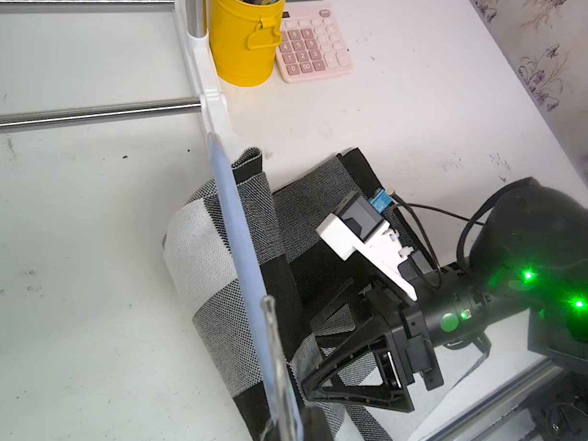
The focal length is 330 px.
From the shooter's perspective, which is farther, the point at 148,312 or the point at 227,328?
the point at 148,312

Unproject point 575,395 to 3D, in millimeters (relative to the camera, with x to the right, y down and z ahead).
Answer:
(367, 213, 403)

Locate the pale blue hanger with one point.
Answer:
(240,242)

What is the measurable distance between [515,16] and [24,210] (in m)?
0.919

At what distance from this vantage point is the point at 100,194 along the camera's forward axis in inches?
14.53

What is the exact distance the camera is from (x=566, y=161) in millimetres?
579

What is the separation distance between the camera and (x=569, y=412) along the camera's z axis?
1.285ft

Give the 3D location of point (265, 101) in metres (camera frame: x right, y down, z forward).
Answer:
(-0.039, -0.155, 0.468)

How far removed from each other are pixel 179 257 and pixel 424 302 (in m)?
0.204

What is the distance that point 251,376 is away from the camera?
27.0cm

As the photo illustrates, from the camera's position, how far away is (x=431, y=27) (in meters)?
0.621

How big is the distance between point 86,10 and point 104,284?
1.132ft

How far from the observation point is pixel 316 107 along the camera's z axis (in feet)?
1.593

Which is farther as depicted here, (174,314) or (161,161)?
(161,161)

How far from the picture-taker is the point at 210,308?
10.79 inches

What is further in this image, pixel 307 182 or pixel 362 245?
pixel 307 182

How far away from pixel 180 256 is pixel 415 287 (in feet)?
0.649

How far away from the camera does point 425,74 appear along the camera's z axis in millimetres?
569
